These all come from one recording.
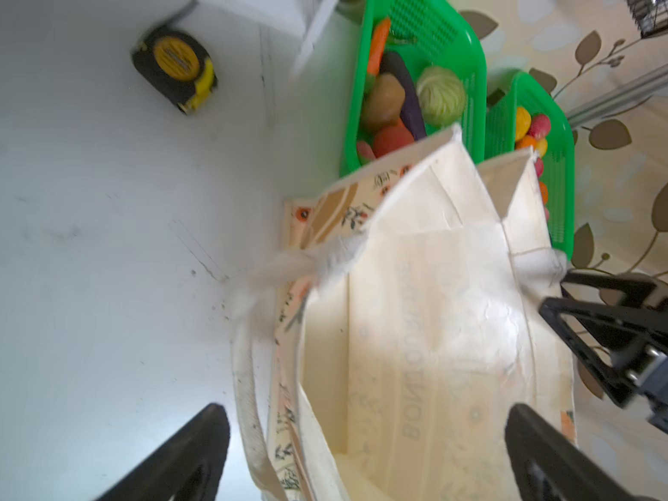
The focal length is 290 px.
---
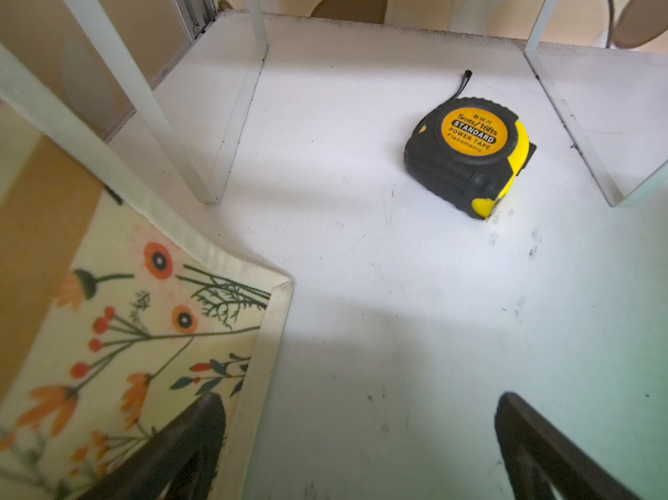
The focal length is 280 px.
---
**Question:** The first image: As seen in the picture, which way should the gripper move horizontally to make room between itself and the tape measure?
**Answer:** right

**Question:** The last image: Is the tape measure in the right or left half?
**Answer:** right

